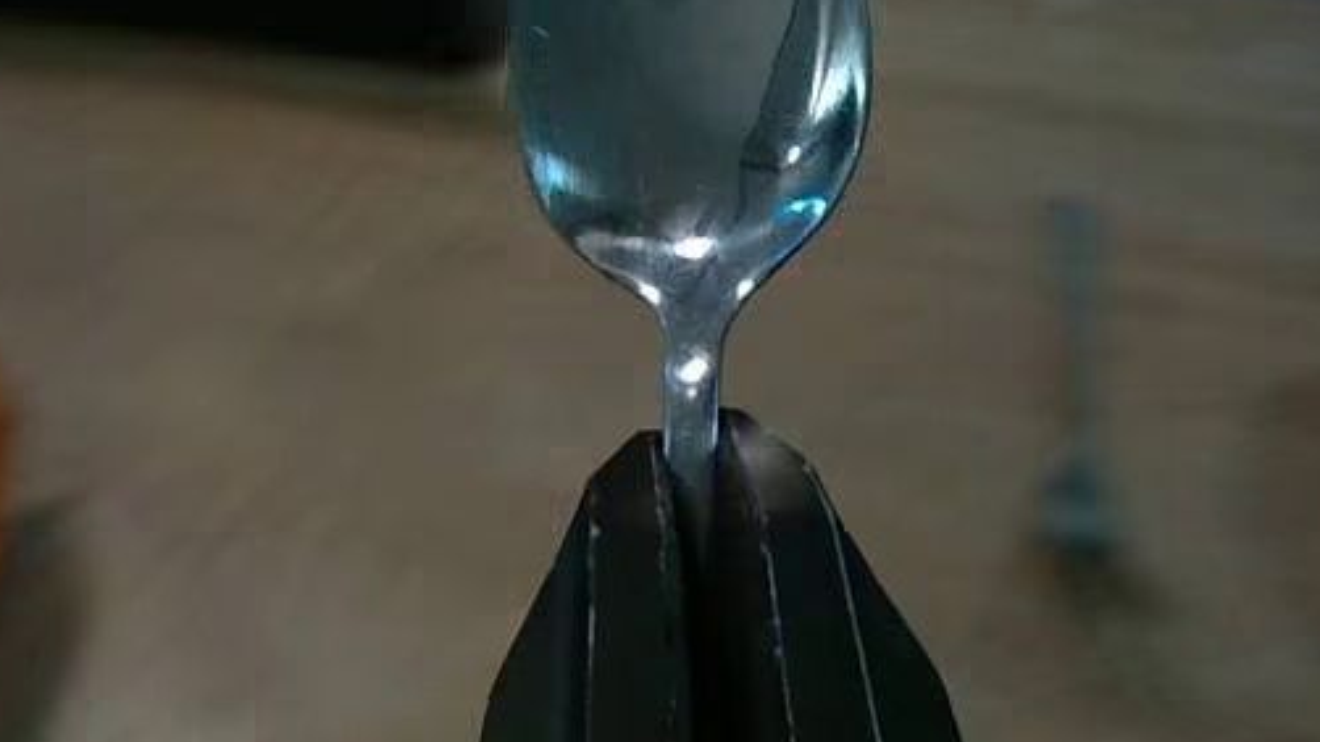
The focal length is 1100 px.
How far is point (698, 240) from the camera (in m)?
0.116
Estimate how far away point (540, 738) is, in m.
0.069
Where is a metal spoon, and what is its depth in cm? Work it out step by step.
Pixel: (687, 22)
Edge pixels: (511, 93), (871, 93)
Size in pixels = 871 − 511 = 360 px
Real size ≈ 4.1 cm
Distance = focal length × real size / size in pixels = 1100 × 4.1 / 360 = 12.5 cm
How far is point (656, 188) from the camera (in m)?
0.117
